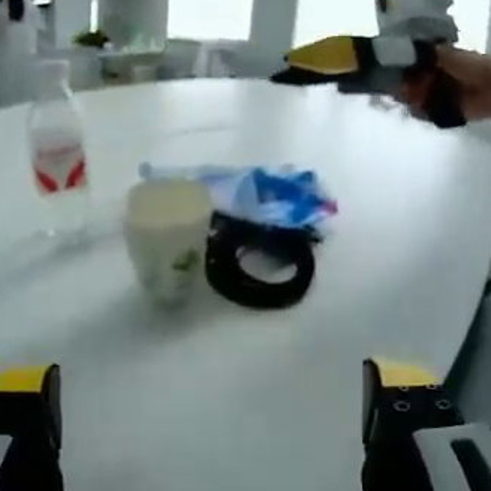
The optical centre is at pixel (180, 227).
how far is the pale paper cup from the camera along each axis (x right, y up, z backward)? give three numbers in centimetres. -> [-2.2, -0.2, -20.2]
